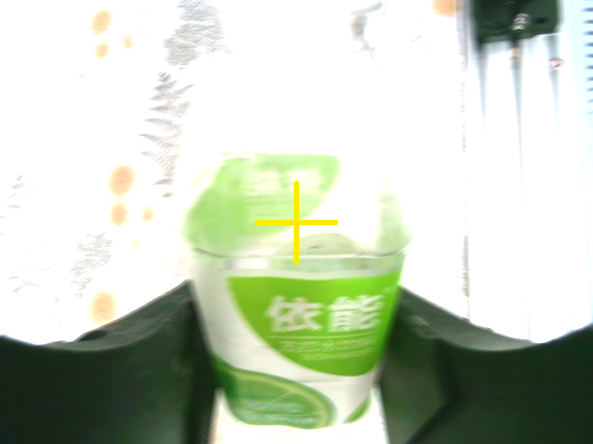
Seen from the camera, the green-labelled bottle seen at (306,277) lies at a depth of 0.075 m.
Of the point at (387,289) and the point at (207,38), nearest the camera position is the point at (387,289).
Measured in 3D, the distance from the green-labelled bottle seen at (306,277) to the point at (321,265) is 0.004 m.
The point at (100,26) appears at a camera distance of 0.461 m.
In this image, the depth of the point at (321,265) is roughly 0.075 m.
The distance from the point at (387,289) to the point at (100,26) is 0.536 m.
